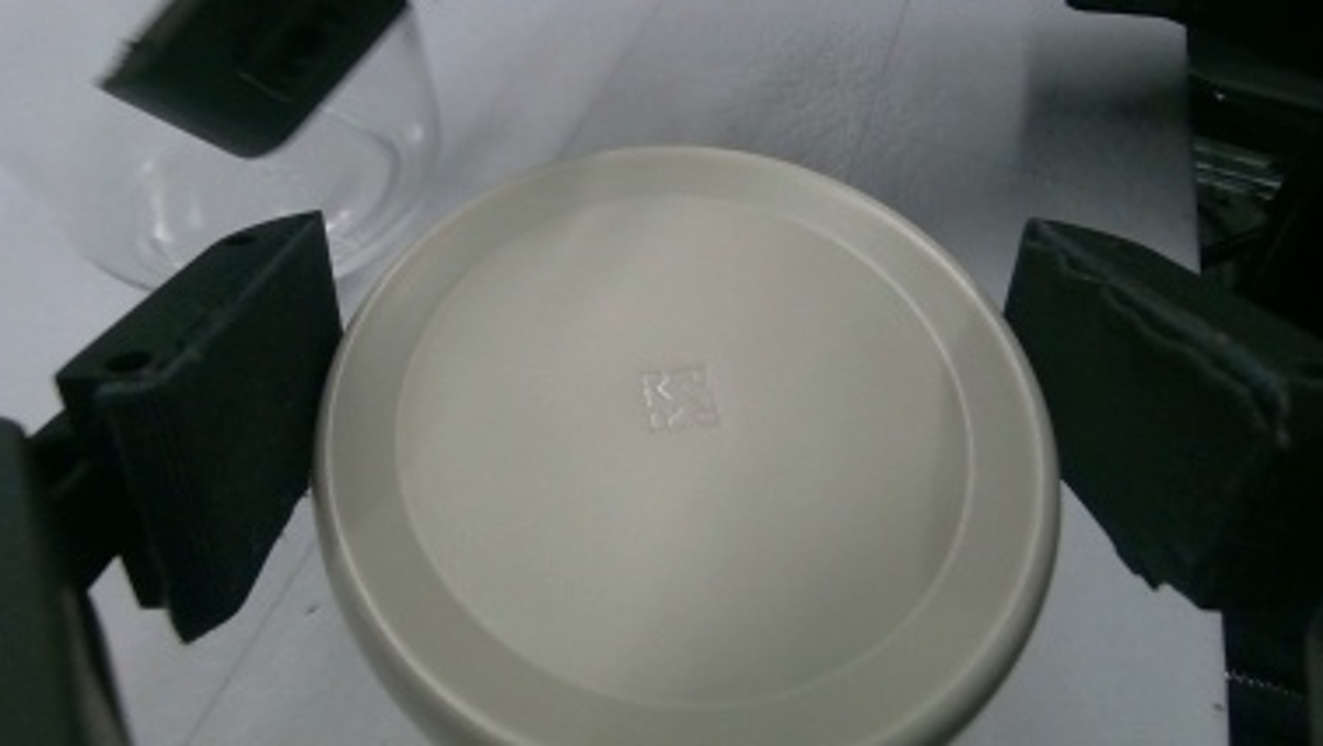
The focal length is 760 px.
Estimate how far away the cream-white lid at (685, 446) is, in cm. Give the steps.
True span: about 7.0 cm
Endpoints: (320, 446), (1051, 446)
Span in the image = 1051 - 320 = 731 px
Distance from the camera = focal length * true span / span in the image = 760 * 7.0 / 731 = 7.3 cm
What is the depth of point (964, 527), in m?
0.07
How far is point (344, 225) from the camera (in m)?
0.24
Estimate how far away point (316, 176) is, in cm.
25.0
